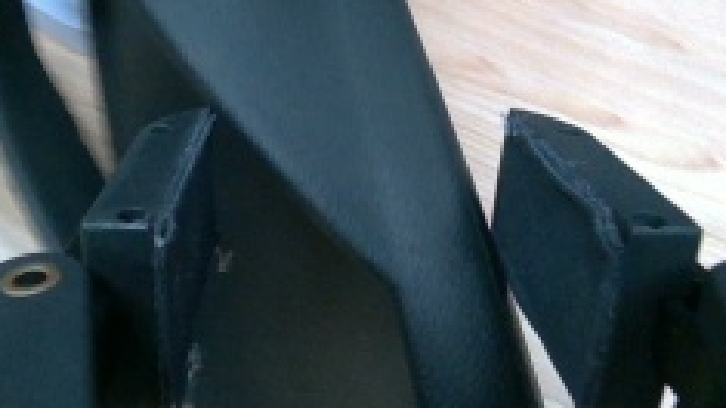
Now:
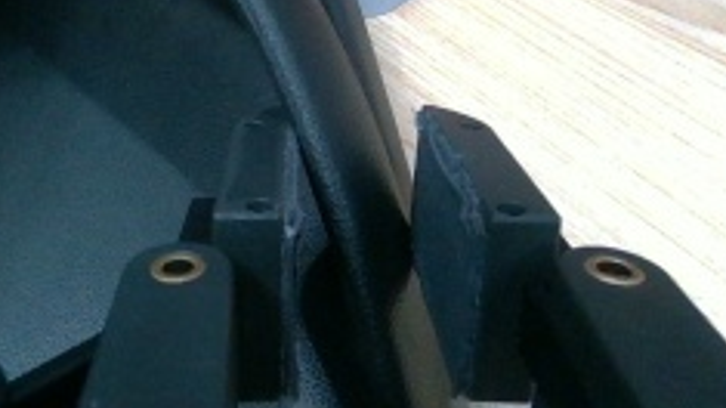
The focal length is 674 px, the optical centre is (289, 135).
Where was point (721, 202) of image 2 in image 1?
hidden
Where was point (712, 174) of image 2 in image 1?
hidden
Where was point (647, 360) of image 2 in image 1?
on the gripper
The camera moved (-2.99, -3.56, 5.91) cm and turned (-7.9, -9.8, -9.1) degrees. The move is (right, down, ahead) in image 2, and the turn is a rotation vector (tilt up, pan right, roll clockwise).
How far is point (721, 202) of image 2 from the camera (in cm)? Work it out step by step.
In image 1: hidden, so can't triangulate
Depth ≈ 15.7 cm
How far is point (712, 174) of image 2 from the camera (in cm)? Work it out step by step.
In image 1: hidden, so can't triangulate
Depth ≈ 16.1 cm
